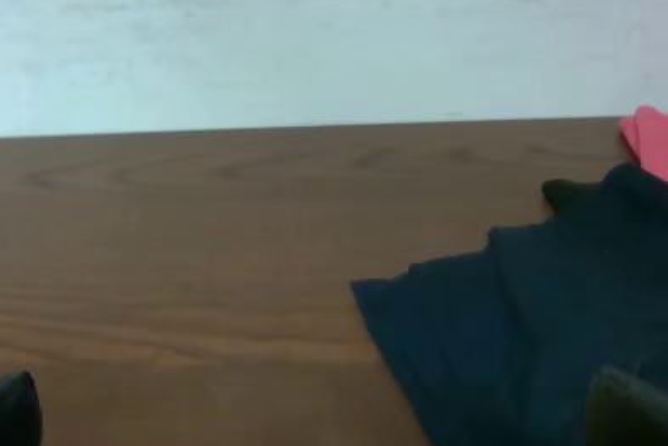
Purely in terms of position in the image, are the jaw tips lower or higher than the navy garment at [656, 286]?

lower

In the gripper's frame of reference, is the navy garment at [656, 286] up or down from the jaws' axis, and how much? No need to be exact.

4 in down

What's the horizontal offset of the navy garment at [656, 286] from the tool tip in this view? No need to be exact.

8 in to the right

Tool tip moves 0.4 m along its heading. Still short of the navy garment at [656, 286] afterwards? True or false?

false

